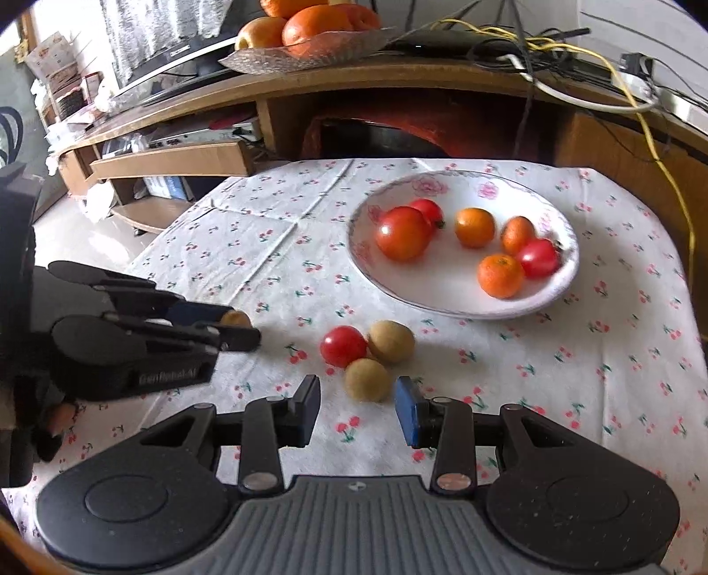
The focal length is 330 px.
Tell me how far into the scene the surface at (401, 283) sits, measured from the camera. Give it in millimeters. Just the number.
238
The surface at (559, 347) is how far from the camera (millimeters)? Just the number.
192
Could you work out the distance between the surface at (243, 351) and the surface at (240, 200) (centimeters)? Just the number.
24.6
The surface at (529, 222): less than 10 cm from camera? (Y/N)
N.
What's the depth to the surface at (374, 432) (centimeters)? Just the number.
18.0
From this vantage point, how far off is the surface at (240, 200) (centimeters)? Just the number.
38.1
